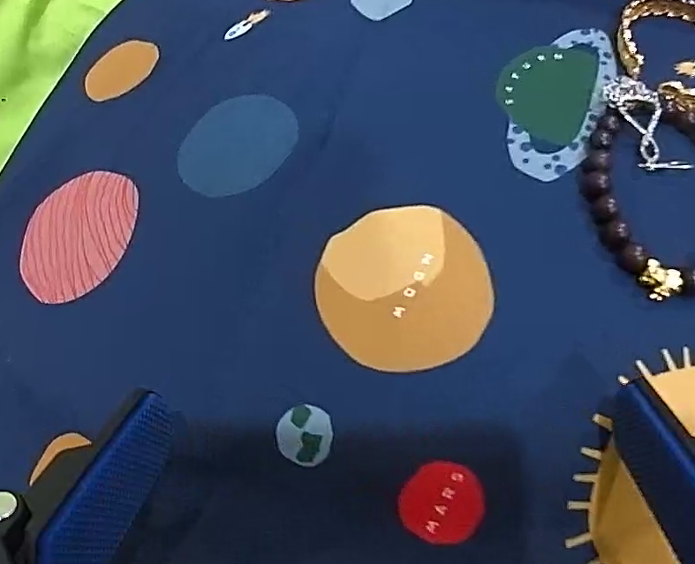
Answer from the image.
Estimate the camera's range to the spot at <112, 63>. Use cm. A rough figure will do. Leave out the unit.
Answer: 20
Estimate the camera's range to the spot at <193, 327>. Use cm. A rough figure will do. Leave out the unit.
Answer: 14
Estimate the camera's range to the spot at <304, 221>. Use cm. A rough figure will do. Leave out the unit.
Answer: 15
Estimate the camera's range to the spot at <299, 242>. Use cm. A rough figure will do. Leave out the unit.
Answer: 15
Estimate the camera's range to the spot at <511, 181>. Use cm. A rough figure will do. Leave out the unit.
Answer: 15
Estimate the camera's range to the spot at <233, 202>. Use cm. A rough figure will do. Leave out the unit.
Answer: 16
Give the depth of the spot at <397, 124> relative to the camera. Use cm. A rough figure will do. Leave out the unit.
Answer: 16
